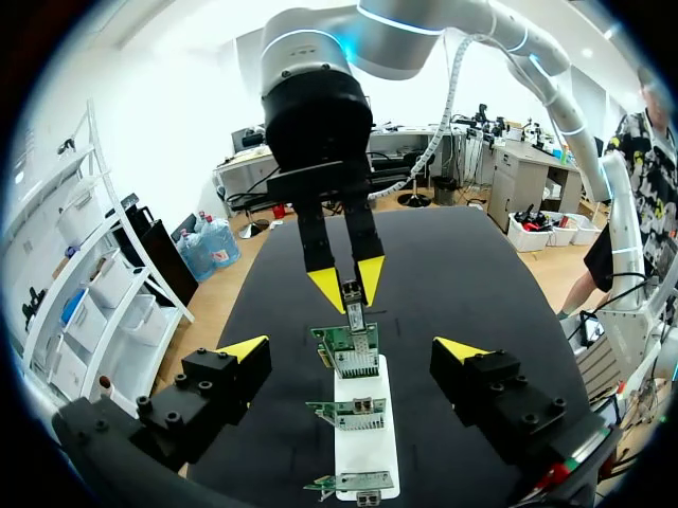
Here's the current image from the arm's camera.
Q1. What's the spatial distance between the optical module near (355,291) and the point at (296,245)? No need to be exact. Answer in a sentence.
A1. Going straight from the optical module near (355,291) to the point at (296,245) covers 0.45 m.

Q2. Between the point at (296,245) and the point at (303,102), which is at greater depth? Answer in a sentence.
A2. Of the point at (296,245) and the point at (303,102), the one farther from the camera is the point at (296,245).

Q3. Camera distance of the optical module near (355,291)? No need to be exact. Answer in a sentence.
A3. The z-distance from the camera to the optical module near (355,291) is 0.18 m.

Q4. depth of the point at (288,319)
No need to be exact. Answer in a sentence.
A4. The point at (288,319) lies at roughly 0.41 m from the camera.

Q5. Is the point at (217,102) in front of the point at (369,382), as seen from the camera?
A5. no

